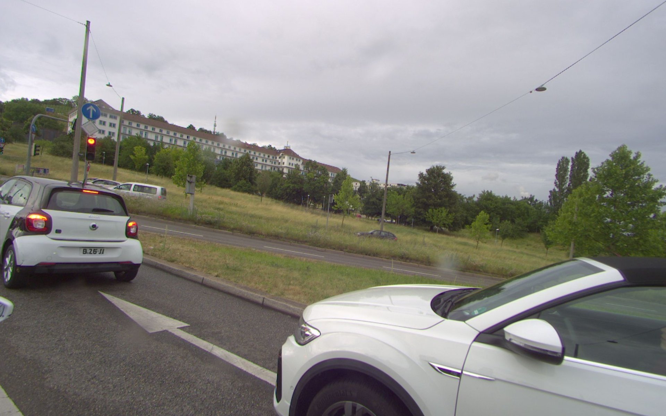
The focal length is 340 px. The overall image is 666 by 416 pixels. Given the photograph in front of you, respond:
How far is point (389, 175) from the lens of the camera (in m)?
43.1

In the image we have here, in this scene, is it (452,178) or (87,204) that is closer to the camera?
(87,204)

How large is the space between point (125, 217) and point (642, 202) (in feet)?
107

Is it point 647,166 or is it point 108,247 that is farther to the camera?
point 647,166

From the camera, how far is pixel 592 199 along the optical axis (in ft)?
86.4

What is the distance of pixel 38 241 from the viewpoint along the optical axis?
4600 millimetres

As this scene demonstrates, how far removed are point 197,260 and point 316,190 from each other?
7163 centimetres

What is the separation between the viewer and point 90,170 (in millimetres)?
61191

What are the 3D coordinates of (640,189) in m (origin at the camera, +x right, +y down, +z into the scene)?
(22.40, -1.98, 25.09)

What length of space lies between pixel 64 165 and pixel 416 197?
6879 centimetres

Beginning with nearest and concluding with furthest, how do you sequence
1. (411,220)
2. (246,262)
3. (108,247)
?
(108,247), (246,262), (411,220)

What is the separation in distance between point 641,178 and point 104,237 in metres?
33.2

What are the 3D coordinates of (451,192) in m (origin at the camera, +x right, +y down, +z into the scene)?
(26.26, -5.43, 77.07)

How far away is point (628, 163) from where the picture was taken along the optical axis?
25878mm

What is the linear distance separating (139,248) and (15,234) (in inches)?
61.1

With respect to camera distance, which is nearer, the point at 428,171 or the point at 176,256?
the point at 176,256

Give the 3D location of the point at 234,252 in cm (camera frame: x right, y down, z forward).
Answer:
(-329, 112, 1123)

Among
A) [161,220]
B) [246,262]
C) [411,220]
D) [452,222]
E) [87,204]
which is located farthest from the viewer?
[411,220]

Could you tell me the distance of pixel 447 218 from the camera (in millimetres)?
69139

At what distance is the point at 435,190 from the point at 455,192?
4690 mm

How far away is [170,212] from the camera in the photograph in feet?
69.1

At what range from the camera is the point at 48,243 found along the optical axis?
466 centimetres

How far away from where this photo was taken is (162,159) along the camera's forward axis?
7466cm
